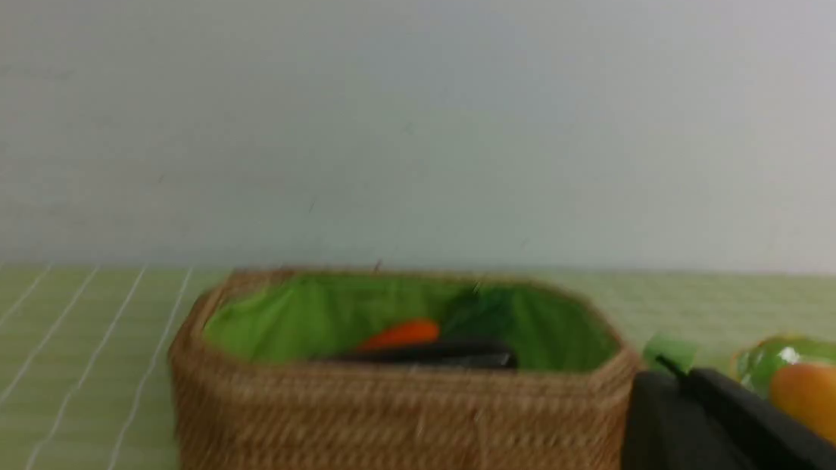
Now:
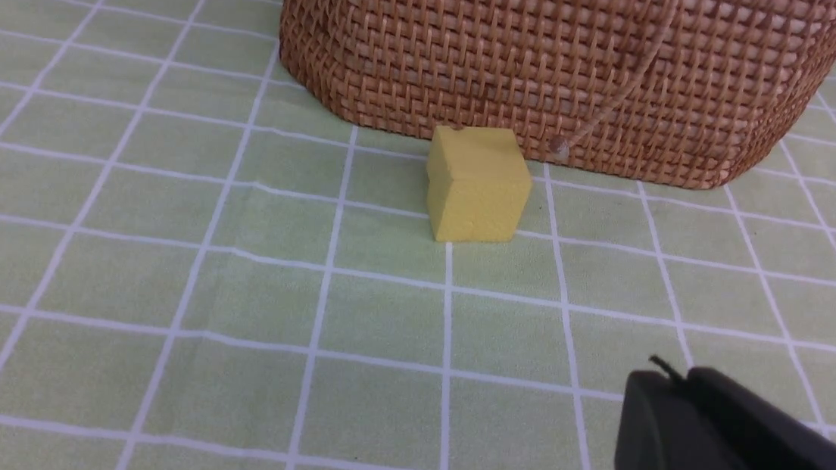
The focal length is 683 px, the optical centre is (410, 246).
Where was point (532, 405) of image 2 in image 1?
out of view
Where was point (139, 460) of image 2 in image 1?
out of view
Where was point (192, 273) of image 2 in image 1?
out of view
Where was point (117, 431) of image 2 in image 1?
out of view
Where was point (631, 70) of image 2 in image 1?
out of view
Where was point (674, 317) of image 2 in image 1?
out of view
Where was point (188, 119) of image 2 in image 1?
out of view
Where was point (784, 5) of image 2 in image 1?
[568, 426]
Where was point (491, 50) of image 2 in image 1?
out of view
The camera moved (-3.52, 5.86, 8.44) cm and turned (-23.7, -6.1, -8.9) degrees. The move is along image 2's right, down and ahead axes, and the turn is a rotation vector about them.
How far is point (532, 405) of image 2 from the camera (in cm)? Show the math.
Same point in image 1: out of view, so can't triangulate
Depth ≈ 24.8 cm
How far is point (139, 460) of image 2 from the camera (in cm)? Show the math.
Same point in image 1: out of view, so can't triangulate
Depth ≈ 20.1 cm
